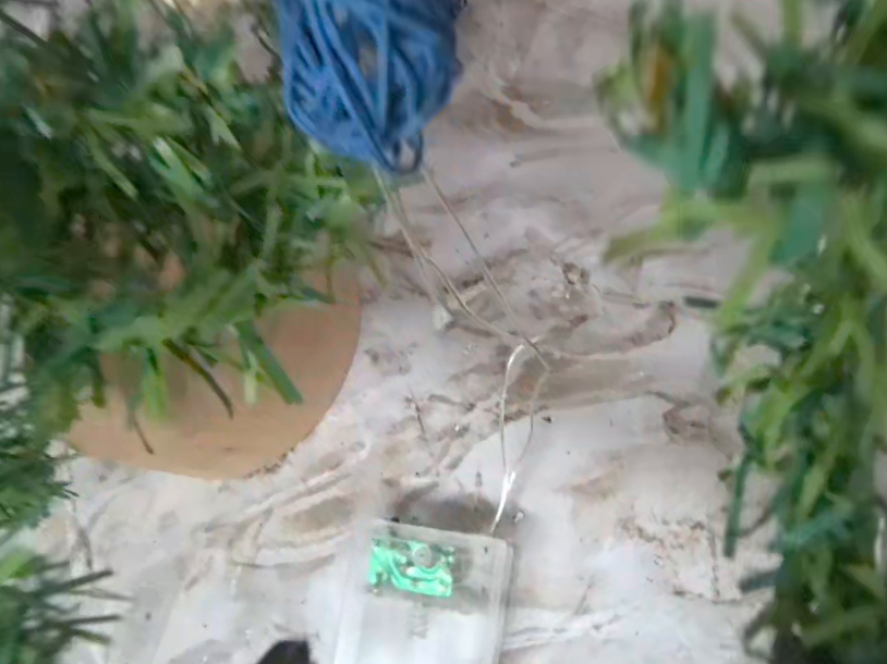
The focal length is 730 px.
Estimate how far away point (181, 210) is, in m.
0.15
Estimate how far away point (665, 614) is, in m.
0.22
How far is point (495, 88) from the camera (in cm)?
30.5
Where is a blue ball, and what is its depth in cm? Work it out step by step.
Pixel: (365, 17)
Opposite edges: (283, 60), (459, 71)
Span in pixels = √((459 − 283)² + (71 − 60)²) = 176 px
Physical span ≈ 2.9 cm
Depth = focal length × physical span ÷ span in pixels = 730 × 2.9 ÷ 176 = 12.0 cm
